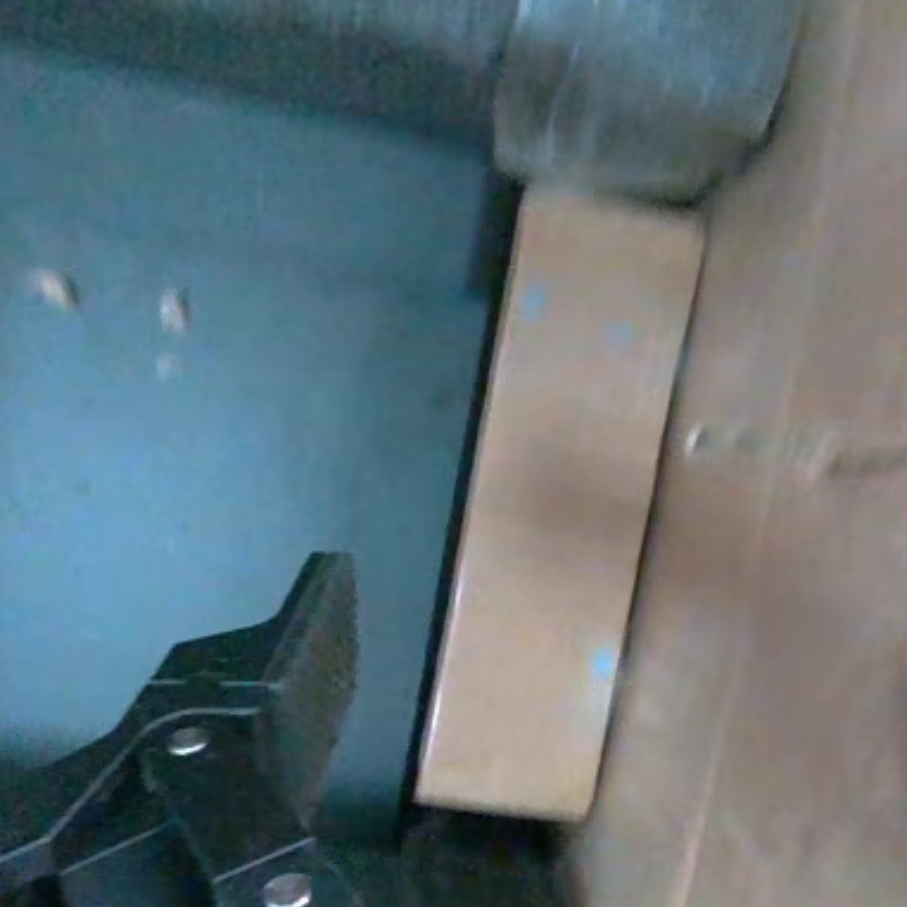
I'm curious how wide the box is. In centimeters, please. 5.1cm
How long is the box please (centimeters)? 17.6cm
